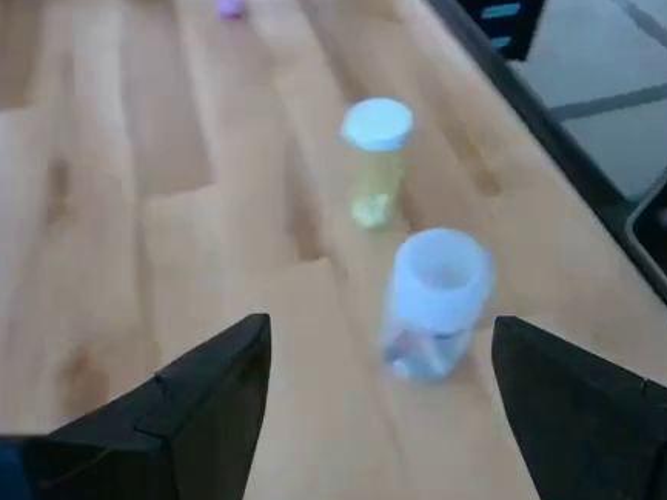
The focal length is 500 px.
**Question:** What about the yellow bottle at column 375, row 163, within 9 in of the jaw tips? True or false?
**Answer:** True.

